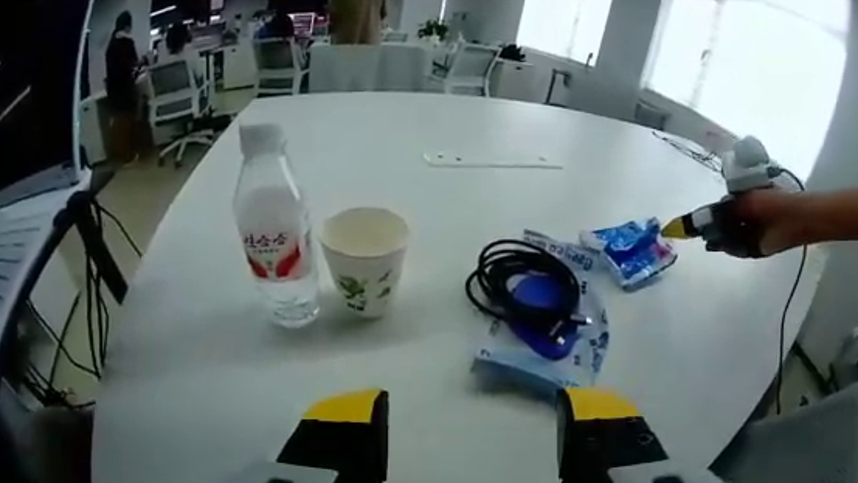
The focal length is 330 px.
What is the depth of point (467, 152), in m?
0.625
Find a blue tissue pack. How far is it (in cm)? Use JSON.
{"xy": [635, 250], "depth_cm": 40.2}
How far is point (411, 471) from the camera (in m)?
0.181
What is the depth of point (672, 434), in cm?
22.1
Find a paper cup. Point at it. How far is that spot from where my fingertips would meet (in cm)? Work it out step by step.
Where the fingertips would meet: pixel (467, 375), depth ~ 12.4 cm
Paper cup: pixel (365, 239), depth ~ 27.3 cm
Forward = object depth - fingertip depth = 27.3 - 12.4 = 14.9 cm
Right of the fingertips ~ -9.1 cm
Down from the fingertips ~ -5.8 cm
Total distance = sqrt(forward**2 + right**2 + down**2) = sqrt(14.9**2 + (-9.1)**2 + (-5.8)**2) = 18.4 cm
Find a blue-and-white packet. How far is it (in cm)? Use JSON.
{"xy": [503, 351], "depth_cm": 26.3}
